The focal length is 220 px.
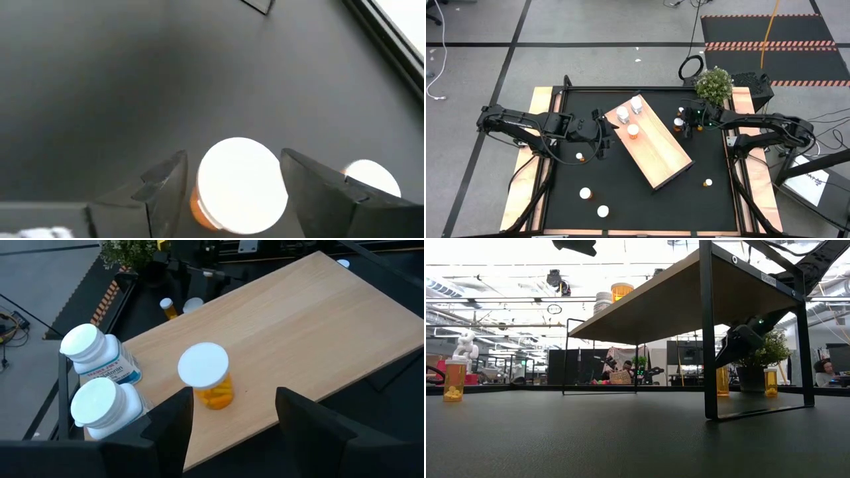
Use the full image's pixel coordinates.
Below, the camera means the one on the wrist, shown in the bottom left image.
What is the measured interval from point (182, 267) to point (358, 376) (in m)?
0.340

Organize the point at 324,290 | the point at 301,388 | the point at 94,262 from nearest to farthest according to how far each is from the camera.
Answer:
1. the point at 301,388
2. the point at 324,290
3. the point at 94,262

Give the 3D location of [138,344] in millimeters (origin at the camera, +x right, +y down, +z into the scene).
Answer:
(-106, -23, 301)

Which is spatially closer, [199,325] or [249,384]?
[249,384]

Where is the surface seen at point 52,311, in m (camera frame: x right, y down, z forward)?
(-1.663, -0.512, 2.192)

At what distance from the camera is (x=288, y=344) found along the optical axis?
0.829ft

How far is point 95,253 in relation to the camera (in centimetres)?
265.0

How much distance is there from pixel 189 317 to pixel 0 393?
2.260 meters

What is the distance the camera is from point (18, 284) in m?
2.592

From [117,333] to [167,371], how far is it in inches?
13.04

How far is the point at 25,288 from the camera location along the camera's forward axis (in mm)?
2518

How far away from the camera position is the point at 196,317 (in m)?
0.307

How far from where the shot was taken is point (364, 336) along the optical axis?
23.8cm

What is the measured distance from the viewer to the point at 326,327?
255 millimetres

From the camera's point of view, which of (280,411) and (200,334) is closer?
(280,411)

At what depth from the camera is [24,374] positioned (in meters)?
1.807

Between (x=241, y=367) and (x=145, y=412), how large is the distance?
11.5 centimetres
